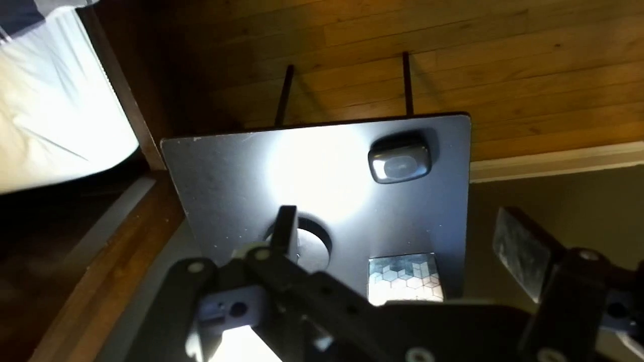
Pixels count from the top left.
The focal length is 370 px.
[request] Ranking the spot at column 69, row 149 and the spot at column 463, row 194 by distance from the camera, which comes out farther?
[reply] spot at column 69, row 149
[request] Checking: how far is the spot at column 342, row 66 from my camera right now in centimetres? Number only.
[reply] 116.0
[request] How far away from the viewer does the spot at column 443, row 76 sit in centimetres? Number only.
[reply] 113.4
